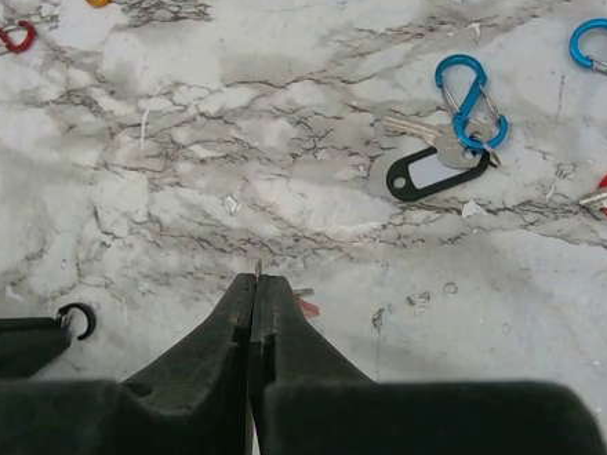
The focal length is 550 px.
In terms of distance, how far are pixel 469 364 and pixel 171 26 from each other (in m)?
0.26

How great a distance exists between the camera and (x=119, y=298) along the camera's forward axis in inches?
12.01

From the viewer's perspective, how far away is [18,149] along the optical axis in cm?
35.3

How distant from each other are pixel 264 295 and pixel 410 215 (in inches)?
5.91

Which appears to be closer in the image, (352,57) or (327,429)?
(327,429)

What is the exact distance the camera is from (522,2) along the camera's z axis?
0.26 metres

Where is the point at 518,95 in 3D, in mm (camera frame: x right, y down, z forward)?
(99, -61, 253)

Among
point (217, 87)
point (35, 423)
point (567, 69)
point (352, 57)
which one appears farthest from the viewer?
point (217, 87)

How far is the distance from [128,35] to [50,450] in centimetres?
35.1

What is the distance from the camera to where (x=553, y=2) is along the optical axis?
25.6 centimetres

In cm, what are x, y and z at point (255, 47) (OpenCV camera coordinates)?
(-2.7, -10.2, 30.6)

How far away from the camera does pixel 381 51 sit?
0.28 m

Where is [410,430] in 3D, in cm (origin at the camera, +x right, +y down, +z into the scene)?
(0.6, 1.2, 3.3)

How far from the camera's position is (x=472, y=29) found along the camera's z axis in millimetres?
266

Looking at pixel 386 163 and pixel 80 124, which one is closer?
pixel 386 163

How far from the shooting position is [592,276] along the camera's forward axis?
23.0cm

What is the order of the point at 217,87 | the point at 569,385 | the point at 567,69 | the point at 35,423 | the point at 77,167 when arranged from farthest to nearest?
the point at 77,167
the point at 217,87
the point at 567,69
the point at 569,385
the point at 35,423

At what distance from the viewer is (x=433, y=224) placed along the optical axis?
0.26 meters

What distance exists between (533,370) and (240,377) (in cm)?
18.5

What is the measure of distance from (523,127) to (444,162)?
0.125ft

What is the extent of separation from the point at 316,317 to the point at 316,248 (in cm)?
3.4

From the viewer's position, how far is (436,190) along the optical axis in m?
0.26

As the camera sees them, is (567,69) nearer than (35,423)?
No
